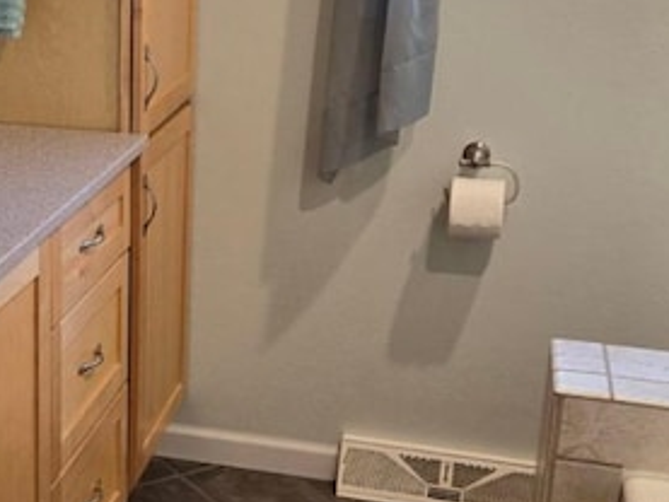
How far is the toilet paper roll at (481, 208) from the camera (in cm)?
290.2
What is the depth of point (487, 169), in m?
2.95
